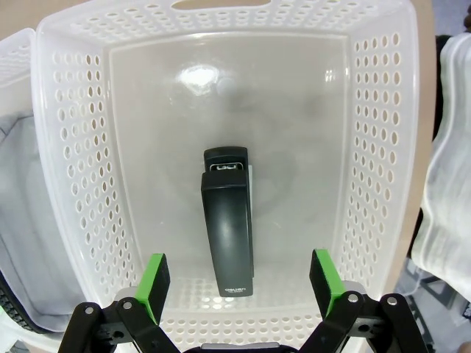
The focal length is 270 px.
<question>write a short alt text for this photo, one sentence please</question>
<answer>a robot gripper reaches over a white plastic basket with a black stapler lying inside.</answer>
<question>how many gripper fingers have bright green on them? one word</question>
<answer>two</answer>
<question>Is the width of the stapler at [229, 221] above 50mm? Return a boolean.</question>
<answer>false</answer>
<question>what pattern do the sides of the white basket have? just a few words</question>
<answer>rows of small holes</answer>
